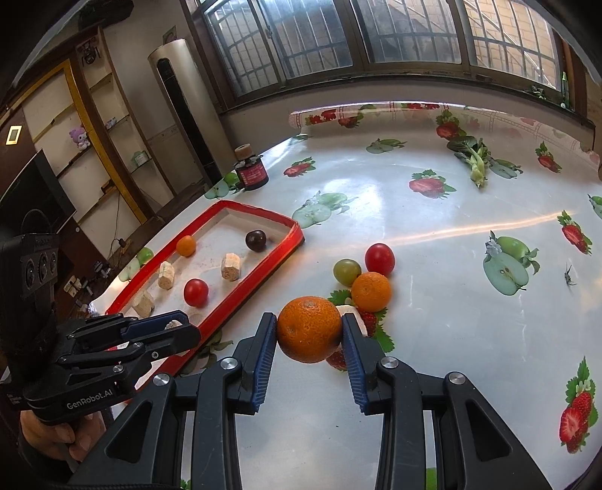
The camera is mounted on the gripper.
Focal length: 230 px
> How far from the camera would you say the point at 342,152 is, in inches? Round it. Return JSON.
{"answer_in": 19}
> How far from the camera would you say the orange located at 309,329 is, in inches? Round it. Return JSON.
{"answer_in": 4}
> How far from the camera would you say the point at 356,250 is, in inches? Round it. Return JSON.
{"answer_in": 10}
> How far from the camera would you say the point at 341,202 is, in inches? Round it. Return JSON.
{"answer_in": 13}
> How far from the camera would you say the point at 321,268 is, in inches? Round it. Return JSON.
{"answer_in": 10}
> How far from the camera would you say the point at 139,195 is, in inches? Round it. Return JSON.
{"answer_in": 63}
